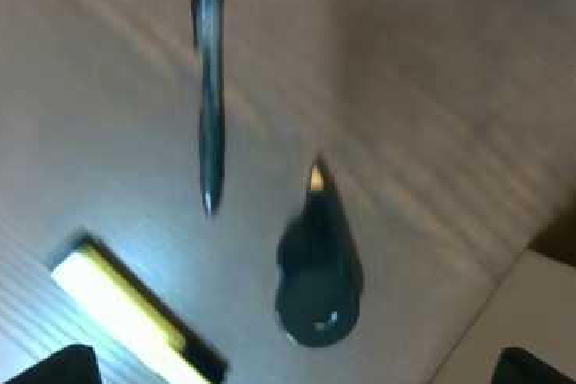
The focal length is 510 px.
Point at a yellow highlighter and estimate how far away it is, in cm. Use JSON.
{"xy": [117, 299], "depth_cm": 26.9}
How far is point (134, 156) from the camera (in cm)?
27.5
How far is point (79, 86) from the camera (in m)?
0.269
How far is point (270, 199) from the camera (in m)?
0.281
